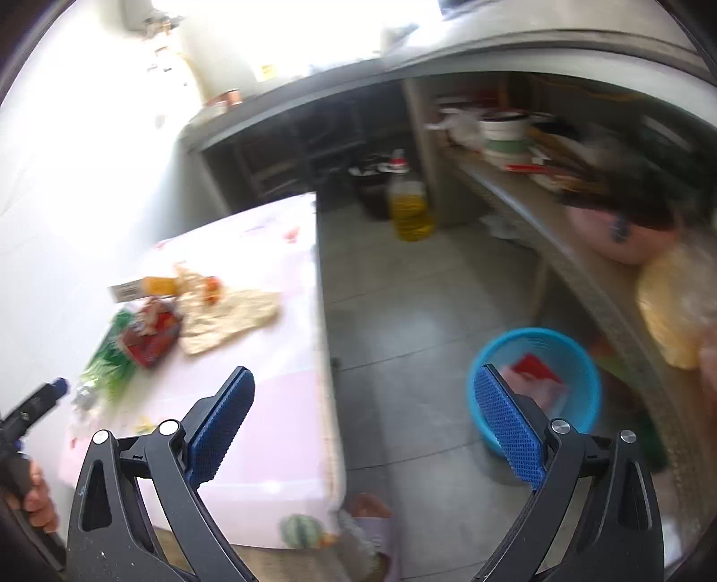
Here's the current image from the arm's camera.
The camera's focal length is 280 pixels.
Could you check which is nearer to the camera, the blue basket at (538, 385) or the can at (153, 336)?
Answer:
The can.
Which object has the greater depth, the surface at (235, 100) or the surface at (479, 511)?
Answer:
The surface at (235, 100).
Relative to the camera, is the oil bottle at (408, 202) nearer than the surface at (253, 494)?
Answer:
No.
Which is the more distant of the surface at (446, 261) and the surface at (575, 188)?
Answer:
The surface at (446, 261).
Which has the larger distance to the camera, the surface at (545, 372) or the surface at (198, 327)?
Answer:
The surface at (545, 372).
